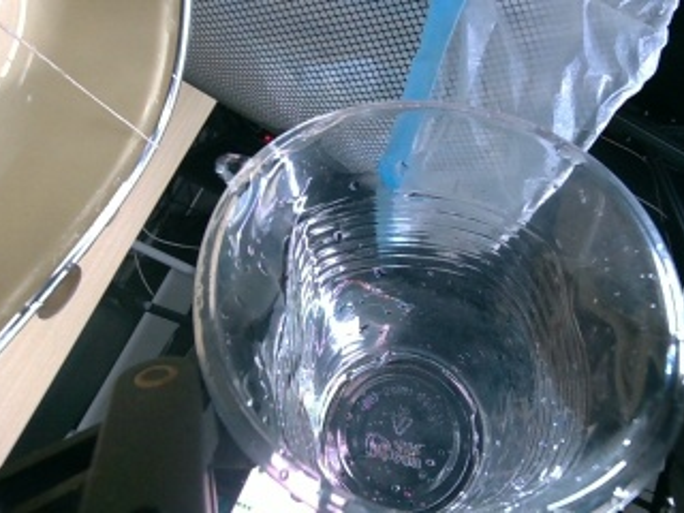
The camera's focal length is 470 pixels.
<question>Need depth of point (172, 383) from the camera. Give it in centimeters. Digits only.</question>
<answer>7.1</answer>
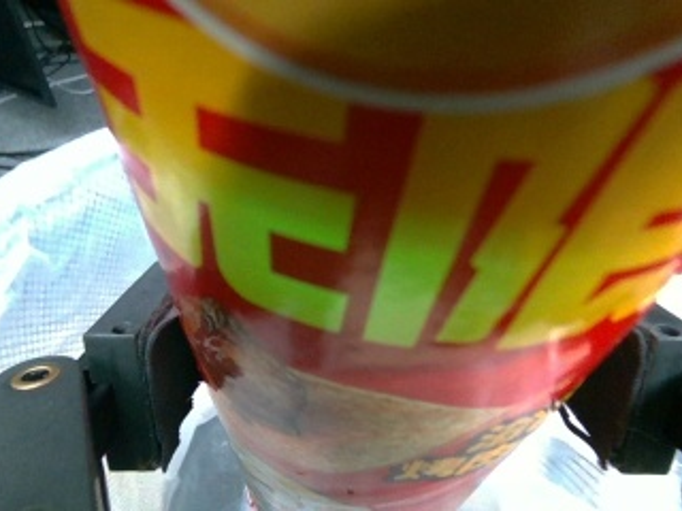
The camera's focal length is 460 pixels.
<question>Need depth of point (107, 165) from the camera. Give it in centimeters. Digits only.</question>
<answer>18.5</answer>
